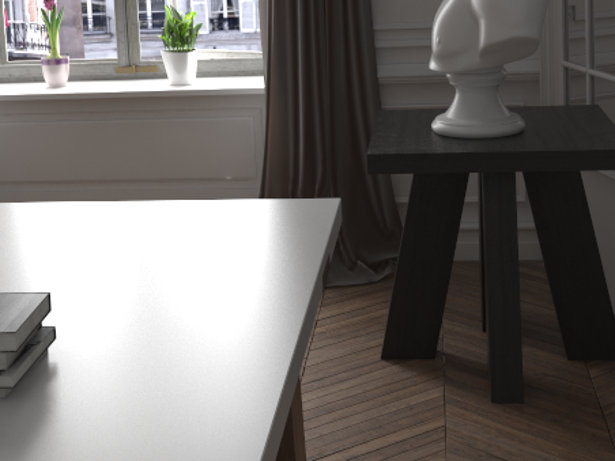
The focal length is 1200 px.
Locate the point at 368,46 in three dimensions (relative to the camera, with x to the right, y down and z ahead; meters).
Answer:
(0.24, -0.73, 4.78)

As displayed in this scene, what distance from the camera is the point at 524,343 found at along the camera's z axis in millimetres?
4113

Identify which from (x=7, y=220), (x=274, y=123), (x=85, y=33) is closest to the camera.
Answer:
(x=7, y=220)

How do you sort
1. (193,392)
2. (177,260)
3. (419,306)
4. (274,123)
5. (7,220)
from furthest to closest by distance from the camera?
(274,123), (419,306), (7,220), (177,260), (193,392)

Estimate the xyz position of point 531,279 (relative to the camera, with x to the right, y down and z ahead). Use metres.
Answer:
(0.86, 0.18, 4.76)

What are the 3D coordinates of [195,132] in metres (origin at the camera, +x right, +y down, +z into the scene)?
(-0.50, -0.44, 5.38)

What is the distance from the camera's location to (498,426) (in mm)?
3505

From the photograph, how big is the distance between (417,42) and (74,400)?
10.6 ft

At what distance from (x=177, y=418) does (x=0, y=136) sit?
3.96m

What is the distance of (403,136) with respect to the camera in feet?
12.2

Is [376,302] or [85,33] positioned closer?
[376,302]

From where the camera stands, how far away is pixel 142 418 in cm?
179

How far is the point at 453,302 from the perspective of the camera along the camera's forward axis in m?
4.53

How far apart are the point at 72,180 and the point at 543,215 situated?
2470 mm

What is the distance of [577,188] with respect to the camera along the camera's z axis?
380cm

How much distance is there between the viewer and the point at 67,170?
5.49m

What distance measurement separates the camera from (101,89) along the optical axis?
541 cm

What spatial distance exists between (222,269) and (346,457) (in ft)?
3.47

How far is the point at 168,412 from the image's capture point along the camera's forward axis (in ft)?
5.91

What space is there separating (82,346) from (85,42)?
670cm

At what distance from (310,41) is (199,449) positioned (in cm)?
326

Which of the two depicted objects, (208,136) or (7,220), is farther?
(208,136)

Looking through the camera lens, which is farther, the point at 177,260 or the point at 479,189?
the point at 479,189
